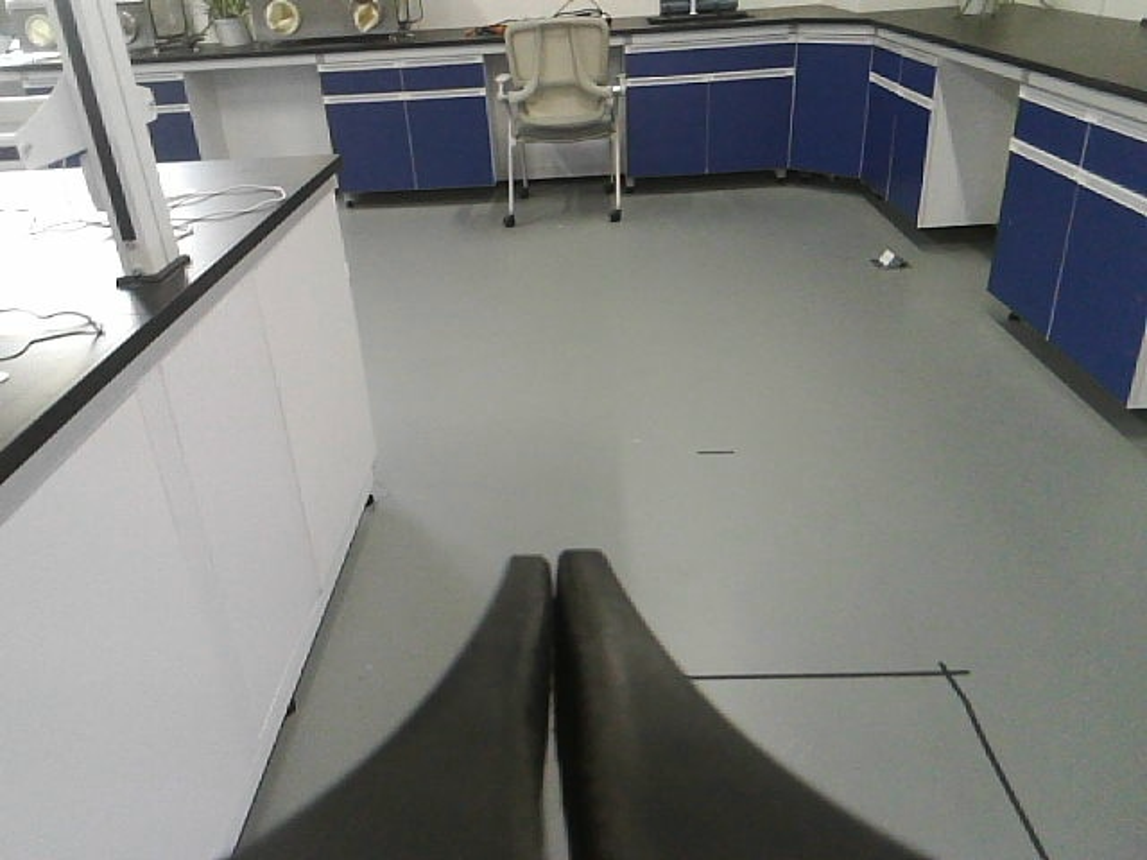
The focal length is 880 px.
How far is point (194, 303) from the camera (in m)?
1.134
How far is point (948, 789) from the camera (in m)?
1.294
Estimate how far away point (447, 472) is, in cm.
217.3
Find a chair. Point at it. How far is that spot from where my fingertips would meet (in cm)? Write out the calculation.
Where the fingertips would meet: pixel (554, 612), depth ≈ 12.0 cm
Chair: pixel (560, 81), depth ≈ 380.2 cm
Ahead = object depth - fingertip depth = 380.2 - 12.0 = 368.2 cm
Right of the fingertips ≈ 3.3 cm
Down from the fingertips ≈ -135.9 cm
Straight-line distance = sqrt(ahead^2 + right^2 + down^2) = sqrt(368.2^2 + 3.3^2 + (-135.9)^2) = 392.5 cm
